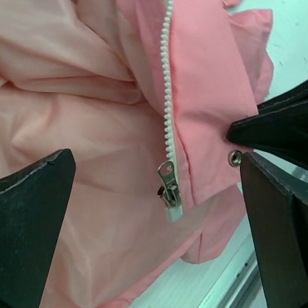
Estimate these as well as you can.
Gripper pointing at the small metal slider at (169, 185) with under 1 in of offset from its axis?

no

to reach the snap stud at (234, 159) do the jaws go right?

yes

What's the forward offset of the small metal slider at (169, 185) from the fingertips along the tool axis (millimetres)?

around 9 mm

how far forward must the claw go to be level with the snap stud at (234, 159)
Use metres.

around 0.034 m

